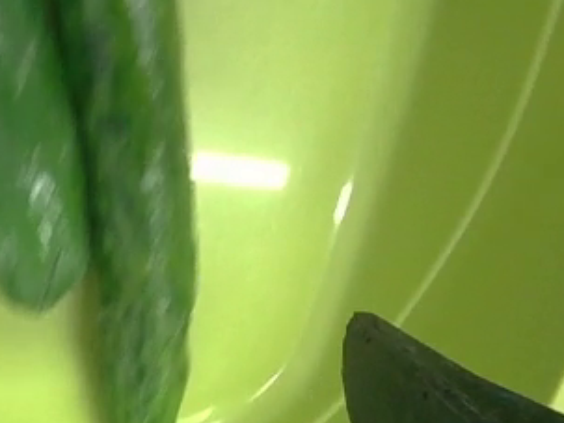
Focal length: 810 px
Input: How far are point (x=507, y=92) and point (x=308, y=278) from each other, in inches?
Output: 3.2in
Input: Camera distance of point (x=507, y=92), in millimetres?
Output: 205mm
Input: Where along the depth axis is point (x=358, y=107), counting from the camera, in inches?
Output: 9.2in
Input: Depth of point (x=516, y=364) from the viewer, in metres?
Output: 0.202m
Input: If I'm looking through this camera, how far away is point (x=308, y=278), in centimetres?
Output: 25.1cm
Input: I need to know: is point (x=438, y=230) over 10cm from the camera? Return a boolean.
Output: true
